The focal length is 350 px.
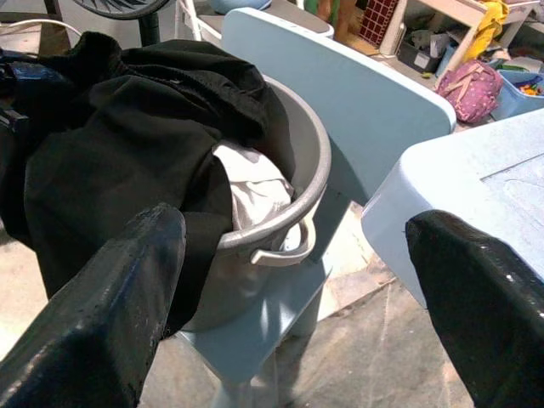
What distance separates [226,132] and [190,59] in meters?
0.107

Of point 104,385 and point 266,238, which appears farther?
point 266,238

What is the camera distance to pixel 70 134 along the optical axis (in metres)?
0.298

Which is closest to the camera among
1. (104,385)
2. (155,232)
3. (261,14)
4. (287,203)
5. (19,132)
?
(104,385)

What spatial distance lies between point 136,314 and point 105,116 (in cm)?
28.8

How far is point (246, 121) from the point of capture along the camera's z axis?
1.333 ft

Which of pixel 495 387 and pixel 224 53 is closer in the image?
pixel 495 387

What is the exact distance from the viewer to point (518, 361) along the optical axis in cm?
6.1

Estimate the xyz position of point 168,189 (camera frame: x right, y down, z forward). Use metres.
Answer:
(-0.093, -0.010, 0.303)

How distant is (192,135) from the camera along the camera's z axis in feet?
1.116

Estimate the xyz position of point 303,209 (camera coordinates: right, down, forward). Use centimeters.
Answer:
(2.7, 0.8, 31.1)

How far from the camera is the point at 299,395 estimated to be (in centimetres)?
70.6

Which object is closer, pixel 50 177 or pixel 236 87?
pixel 50 177

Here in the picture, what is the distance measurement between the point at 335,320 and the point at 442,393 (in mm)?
268

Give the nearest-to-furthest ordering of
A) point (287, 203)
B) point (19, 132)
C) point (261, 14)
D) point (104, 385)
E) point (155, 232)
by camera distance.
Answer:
1. point (104, 385)
2. point (155, 232)
3. point (19, 132)
4. point (287, 203)
5. point (261, 14)

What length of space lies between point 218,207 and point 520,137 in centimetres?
23.8

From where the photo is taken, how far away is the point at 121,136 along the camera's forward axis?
1.006 ft

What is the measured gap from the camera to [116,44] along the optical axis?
13.74 inches

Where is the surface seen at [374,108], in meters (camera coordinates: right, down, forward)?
(0.126, -0.115, 0.421)

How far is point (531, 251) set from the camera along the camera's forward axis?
0.390ft

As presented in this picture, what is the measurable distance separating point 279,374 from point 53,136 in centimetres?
64.6

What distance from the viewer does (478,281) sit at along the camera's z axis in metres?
0.069

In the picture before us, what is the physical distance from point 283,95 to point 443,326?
1.310 ft
